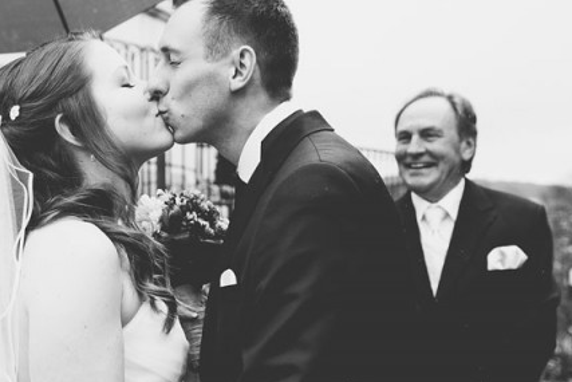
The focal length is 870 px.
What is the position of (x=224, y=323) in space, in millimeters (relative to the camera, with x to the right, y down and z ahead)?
(-127, 272, 1765)

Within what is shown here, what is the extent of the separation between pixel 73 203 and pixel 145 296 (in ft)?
0.85

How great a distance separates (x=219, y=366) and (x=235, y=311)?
5.5 inches

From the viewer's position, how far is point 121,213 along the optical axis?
2016 millimetres

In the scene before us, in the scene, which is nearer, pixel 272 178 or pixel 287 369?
pixel 287 369

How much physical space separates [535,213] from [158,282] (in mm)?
1857

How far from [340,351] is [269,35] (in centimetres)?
79

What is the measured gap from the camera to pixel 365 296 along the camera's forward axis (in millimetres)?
1716

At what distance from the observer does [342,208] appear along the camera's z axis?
5.48 ft

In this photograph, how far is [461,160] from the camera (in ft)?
11.5

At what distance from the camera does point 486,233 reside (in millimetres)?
3273

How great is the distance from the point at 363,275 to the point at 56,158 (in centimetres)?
85

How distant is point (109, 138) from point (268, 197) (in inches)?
21.7

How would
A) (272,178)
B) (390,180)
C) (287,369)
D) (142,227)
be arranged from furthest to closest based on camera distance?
(390,180) → (142,227) → (272,178) → (287,369)

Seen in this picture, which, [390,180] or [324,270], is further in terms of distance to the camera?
[390,180]

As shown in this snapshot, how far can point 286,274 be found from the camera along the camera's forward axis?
5.17 ft

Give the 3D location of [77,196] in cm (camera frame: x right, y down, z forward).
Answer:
(-47, 1, 193)

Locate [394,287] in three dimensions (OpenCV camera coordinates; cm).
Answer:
(22, 20, 181)

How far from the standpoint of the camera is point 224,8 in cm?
199

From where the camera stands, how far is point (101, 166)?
2111mm

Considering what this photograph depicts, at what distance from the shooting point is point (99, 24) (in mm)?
3016

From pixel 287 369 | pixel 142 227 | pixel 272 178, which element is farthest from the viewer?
pixel 142 227
